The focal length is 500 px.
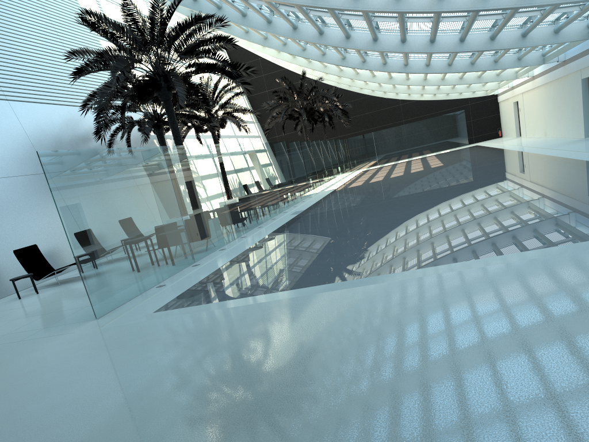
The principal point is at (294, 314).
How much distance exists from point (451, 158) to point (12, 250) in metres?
23.4

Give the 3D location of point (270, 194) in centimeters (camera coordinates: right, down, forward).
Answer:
(-89, -434, 1820)

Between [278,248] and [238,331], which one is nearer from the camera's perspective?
[238,331]

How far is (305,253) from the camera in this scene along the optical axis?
9.80 m

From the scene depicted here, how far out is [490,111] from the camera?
128ft

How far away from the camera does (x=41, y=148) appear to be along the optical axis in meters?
17.1

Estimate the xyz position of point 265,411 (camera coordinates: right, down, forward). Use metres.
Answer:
(-0.21, 0.71, 3.64)

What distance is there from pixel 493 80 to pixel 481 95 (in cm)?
1220

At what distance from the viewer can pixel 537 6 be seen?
11.0 metres

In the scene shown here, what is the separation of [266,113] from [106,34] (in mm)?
31141

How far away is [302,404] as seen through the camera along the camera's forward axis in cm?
361

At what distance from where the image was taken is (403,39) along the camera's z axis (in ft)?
54.3

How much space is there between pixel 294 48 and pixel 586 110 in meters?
12.9

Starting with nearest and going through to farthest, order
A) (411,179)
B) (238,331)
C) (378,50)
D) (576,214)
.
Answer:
(238,331) → (576,214) → (378,50) → (411,179)

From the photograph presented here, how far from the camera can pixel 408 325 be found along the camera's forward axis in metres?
4.65

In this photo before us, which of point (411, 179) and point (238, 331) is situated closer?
point (238, 331)

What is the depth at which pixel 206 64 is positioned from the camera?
14.3 meters

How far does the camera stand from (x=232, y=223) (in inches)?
561

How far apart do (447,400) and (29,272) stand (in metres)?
13.3

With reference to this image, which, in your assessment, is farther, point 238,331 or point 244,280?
point 244,280

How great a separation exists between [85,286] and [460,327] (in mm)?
5967

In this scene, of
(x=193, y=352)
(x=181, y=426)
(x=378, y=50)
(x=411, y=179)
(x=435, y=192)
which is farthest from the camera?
(x=411, y=179)

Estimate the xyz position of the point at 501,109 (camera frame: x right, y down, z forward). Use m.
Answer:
(15.72, -15.51, 38.02)
